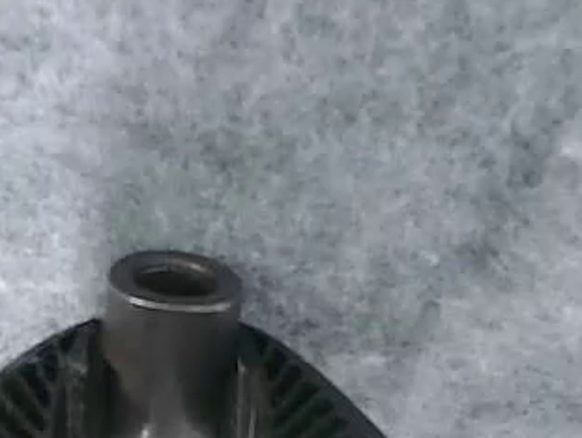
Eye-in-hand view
Distance of the spot at (511, 43) from the lens, in cm? A rough figure will do. Answer: roughly 11 centimetres
Where along the depth axis is the sleeve @ (165, 390), counting from the camera, in cm? A rough figure will do. Answer: roughly 11 centimetres
Tell me the distance from the camera to the spot at (77, 294). [cm] A rough figure will do. Answer: roughly 12 centimetres
Next, the distance between the sleeve @ (165, 390) and the spot at (453, 371). [cm] A rough figure will do. Answer: roughly 5 centimetres
From where this photo was taken, how far away is the spot at (453, 371), in cm? A rough figure will do. Answer: roughly 13 centimetres
How far does the camera sit from the spot at (339, 139), in cm? A rough figure will do. Answer: roughly 12 centimetres
Give me the range from the camera to the spot at (440, 322). [cm] A rough figure will do. Answer: roughly 13 centimetres
